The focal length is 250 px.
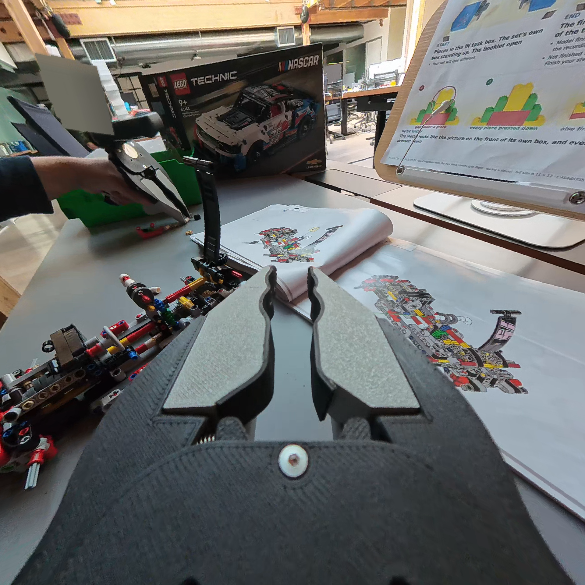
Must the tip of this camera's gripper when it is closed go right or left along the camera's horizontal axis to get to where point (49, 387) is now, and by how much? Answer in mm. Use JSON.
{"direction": "left", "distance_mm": 176}

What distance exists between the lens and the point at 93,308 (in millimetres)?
311

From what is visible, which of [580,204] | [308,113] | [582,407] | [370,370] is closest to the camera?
[370,370]

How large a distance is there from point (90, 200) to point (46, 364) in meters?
0.482

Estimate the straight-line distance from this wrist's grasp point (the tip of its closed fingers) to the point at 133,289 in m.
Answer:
0.153

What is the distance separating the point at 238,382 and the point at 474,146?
15.16 inches

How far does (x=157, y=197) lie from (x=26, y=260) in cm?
301.0

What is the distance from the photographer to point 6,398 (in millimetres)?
185

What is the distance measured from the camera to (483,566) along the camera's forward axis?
0.038 meters

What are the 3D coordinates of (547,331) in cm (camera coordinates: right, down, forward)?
(20.9, 3.2, 20.1)

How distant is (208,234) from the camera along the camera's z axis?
0.818 ft

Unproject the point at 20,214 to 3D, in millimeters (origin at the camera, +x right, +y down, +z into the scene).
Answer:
(-451, -130, 407)

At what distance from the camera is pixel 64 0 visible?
4.771 m

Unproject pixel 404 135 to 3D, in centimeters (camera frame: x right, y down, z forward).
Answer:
(16.7, -23.5, 36.6)

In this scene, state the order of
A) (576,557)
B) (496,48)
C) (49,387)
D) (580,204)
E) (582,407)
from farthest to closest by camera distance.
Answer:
1. (496,48)
2. (580,204)
3. (49,387)
4. (582,407)
5. (576,557)

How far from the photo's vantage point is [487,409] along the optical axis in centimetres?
16.2

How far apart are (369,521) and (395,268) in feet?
0.909

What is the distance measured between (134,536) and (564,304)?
1.070 feet

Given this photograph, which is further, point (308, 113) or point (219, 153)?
point (219, 153)

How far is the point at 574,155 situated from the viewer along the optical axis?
0.235 metres

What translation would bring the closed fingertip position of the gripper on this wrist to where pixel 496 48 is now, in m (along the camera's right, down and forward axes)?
(0.237, -0.268, 0.131)

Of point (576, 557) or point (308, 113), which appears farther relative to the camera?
point (308, 113)

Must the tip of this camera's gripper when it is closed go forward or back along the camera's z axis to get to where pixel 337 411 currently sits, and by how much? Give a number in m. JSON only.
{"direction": "back", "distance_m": 0.082}

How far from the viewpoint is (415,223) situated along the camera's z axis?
0.385 meters

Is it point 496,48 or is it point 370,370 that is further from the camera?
point 496,48

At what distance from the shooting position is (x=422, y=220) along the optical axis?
387mm

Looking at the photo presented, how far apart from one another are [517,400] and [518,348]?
49 mm
